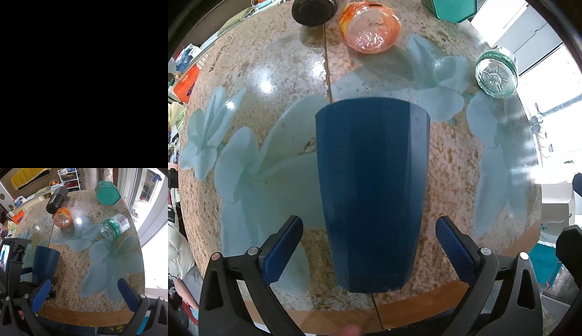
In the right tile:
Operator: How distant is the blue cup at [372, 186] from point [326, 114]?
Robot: 4.4 cm
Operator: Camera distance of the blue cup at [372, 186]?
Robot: 7.4 cm
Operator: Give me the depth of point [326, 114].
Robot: 7.6 cm
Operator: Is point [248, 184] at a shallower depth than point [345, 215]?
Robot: Nope
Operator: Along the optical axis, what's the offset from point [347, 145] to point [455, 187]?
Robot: 7.4 cm
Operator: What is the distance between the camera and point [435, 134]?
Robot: 15.0 cm
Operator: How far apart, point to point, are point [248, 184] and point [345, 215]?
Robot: 13.1 cm
